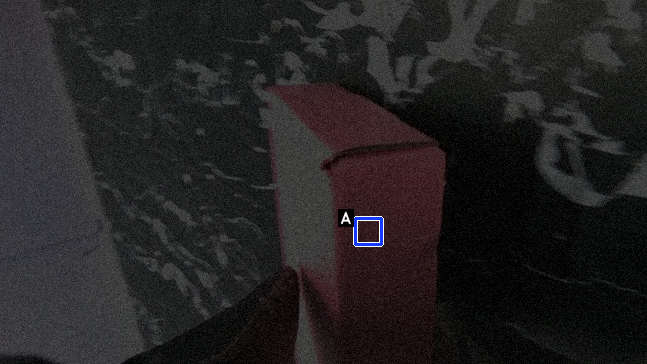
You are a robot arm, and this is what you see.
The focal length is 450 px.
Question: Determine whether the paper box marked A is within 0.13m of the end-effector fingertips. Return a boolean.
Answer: True

